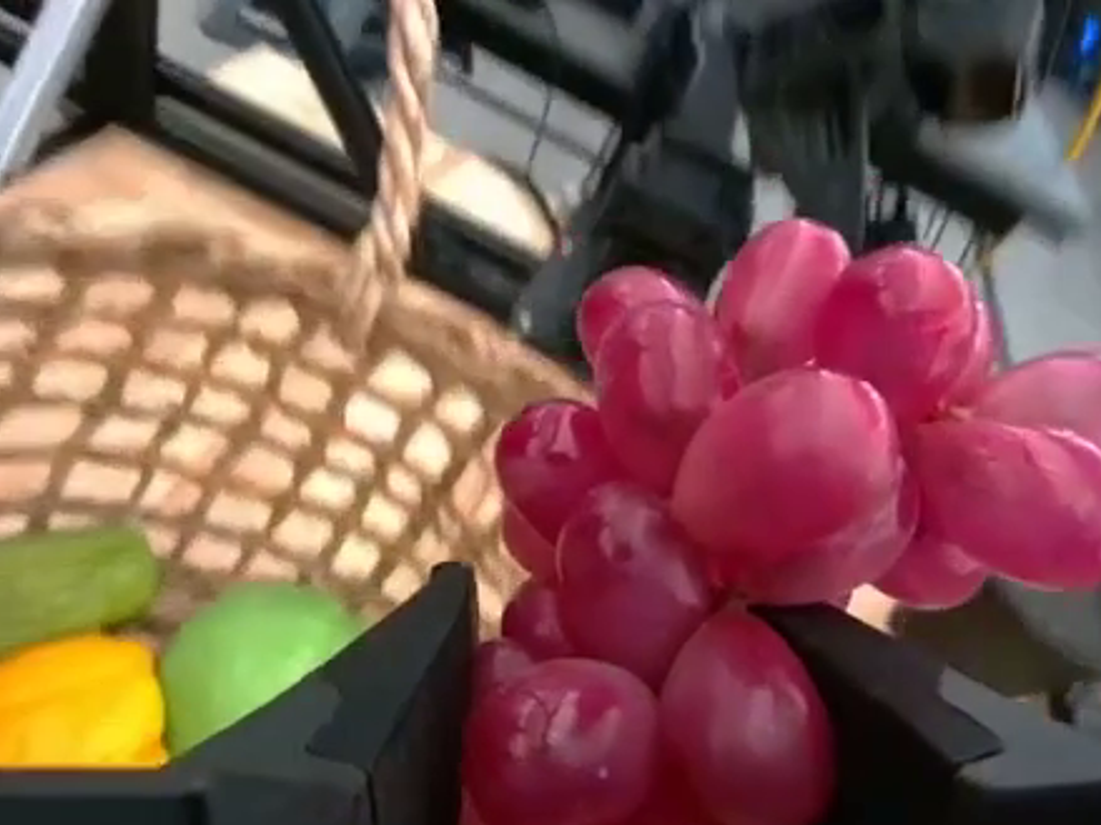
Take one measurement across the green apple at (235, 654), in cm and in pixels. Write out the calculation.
Actual size ≈ 6.0 cm
Endpoints: (167, 702), (325, 592)
Apparent size = sqrt((325 - 167)^2 + (702 - 592)^2) = 193 px
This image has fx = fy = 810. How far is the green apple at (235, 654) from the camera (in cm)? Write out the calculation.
Distance from the camera = focal length * actual size / apparent size = 810 * 6.0 / 193 = 25.2 cm
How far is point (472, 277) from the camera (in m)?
0.560
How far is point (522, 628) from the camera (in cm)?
9.1
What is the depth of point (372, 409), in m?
0.269
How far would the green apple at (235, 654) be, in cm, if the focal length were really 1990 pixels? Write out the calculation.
Distance from the camera = focal length * actual size / apparent size = 1990 * 6.0 / 193 = 61.9 cm
